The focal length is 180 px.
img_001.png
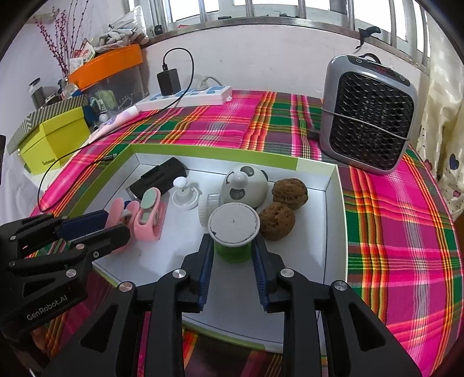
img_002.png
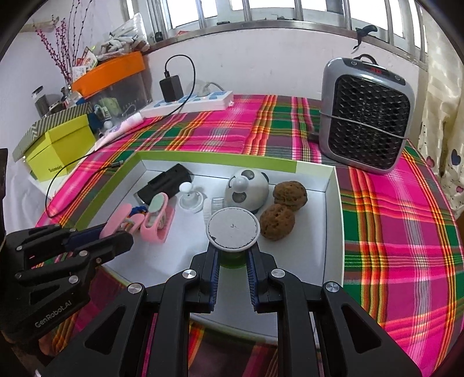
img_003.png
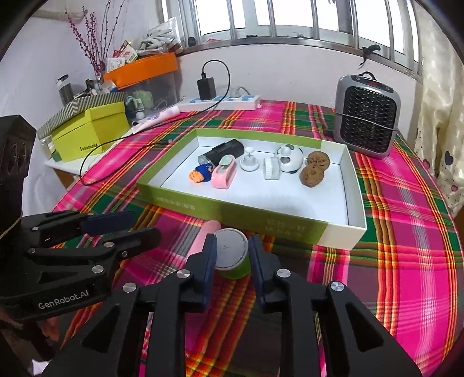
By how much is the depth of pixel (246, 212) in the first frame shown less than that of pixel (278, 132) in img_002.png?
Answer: 14.5 centimeters.
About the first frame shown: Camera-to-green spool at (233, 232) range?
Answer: Approximately 10.8 centimeters.
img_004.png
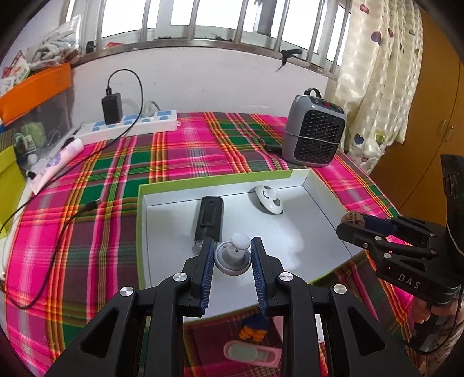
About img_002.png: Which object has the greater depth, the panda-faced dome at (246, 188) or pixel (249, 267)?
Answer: The panda-faced dome at (246, 188).
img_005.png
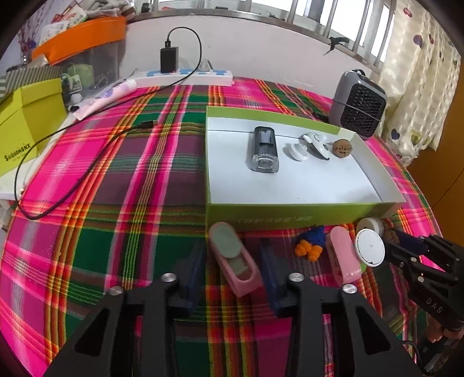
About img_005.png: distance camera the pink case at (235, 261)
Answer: Approximately 10.5 centimeters.
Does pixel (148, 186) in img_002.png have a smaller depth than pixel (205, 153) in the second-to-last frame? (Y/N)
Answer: Y.
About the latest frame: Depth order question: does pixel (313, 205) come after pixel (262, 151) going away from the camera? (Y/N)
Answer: N.
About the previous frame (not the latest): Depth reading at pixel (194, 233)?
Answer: Approximately 17.0 centimeters.
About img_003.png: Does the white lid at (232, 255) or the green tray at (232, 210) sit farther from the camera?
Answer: The green tray.
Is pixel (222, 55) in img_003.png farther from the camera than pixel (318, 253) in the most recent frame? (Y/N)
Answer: Y.
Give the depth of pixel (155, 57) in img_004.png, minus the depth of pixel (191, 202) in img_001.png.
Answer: 19.1 centimeters.
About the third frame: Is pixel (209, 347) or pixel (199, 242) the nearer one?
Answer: Pixel (209, 347).
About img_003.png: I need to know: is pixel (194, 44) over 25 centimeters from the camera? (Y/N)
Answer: Y.
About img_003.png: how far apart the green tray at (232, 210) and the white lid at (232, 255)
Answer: Approximately 4.6 centimeters.
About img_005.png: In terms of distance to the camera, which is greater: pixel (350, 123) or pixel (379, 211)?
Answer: Pixel (350, 123).
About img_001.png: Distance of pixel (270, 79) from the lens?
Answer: Approximately 41.5 centimeters.
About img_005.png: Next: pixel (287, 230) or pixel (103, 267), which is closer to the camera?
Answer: Pixel (103, 267).
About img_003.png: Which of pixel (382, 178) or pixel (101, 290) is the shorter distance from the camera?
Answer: Pixel (101, 290).
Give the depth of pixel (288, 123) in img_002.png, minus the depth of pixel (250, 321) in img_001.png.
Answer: 18.6 centimeters.
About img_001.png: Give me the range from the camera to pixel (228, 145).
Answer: Approximately 23.0 centimeters.
